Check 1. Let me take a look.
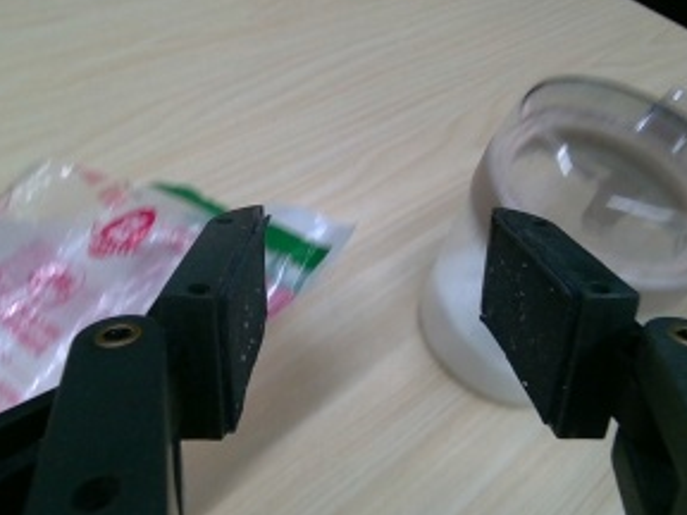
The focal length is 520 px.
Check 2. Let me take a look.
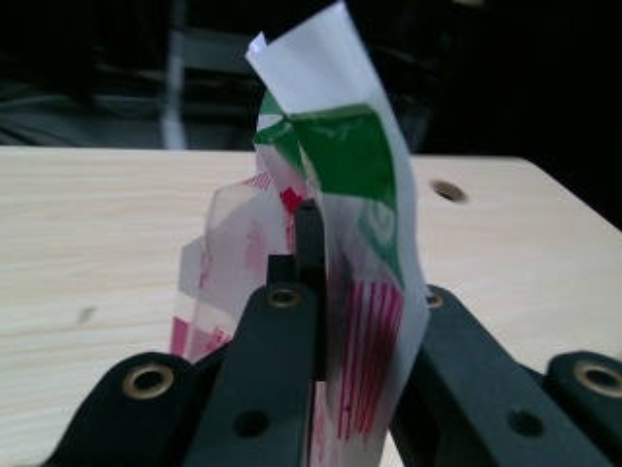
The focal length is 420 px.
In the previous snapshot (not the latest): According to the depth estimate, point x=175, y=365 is 77 mm from the camera.
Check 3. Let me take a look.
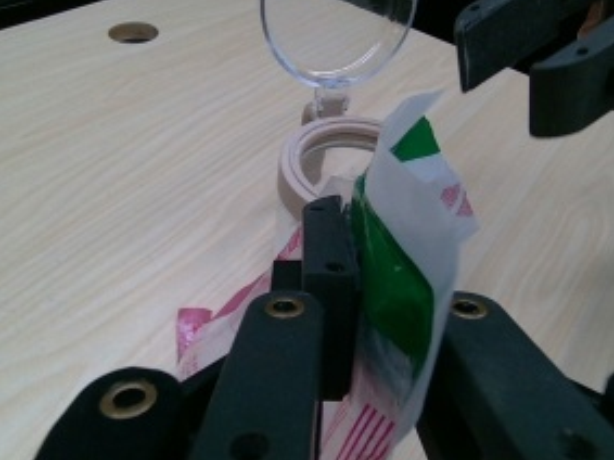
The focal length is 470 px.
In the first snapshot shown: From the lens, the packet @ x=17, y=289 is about 176 mm away.
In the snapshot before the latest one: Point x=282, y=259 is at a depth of 100 mm.
